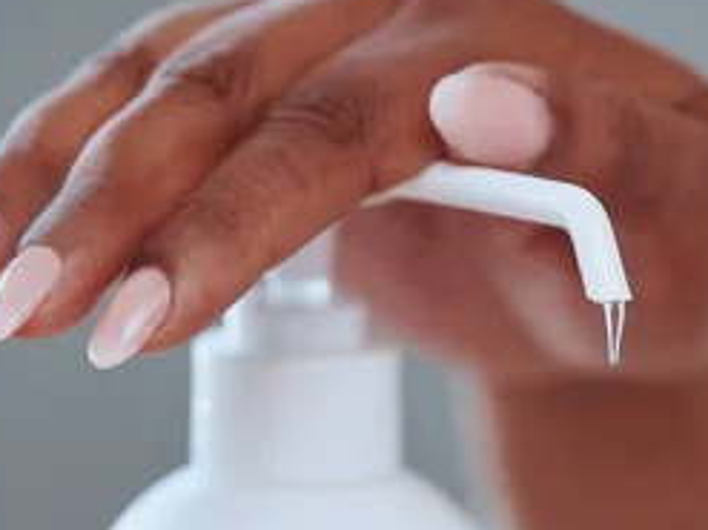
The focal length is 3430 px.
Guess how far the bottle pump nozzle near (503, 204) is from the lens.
48cm.
